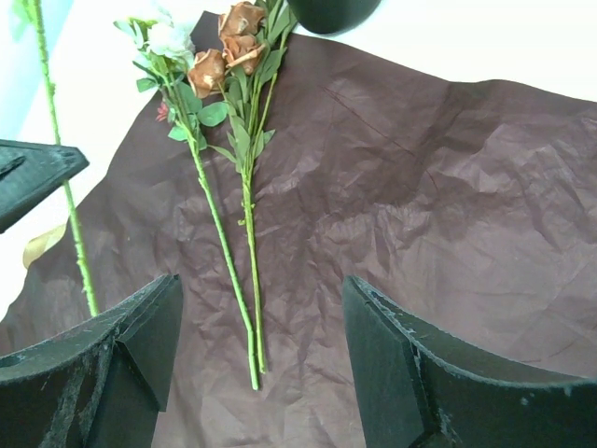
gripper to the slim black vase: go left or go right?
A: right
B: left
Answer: A
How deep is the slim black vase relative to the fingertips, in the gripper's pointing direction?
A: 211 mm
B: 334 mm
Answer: B
